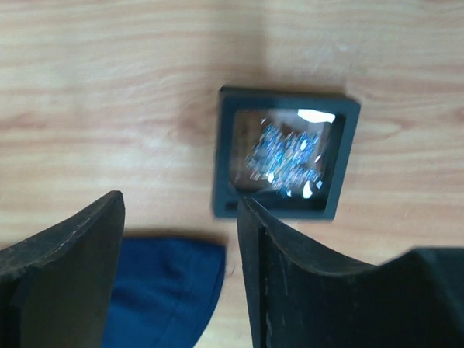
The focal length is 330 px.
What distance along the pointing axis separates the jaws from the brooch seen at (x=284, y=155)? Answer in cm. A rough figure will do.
3 cm

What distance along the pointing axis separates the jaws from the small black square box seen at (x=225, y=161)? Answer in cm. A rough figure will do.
3 cm

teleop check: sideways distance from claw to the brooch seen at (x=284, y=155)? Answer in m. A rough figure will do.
0.06 m to the right

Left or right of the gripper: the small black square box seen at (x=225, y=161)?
right

